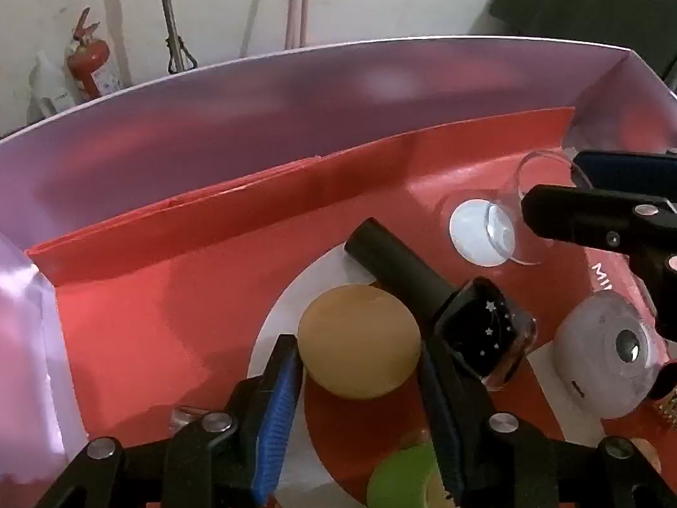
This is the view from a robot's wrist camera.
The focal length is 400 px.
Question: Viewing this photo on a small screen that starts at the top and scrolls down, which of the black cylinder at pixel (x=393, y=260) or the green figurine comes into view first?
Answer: the black cylinder

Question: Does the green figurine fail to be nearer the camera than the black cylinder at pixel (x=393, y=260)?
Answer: no

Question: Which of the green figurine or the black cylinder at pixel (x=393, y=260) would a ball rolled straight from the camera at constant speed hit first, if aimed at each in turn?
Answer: the green figurine

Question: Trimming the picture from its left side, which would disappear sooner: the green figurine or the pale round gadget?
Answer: the green figurine

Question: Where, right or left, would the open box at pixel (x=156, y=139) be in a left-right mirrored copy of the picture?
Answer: right

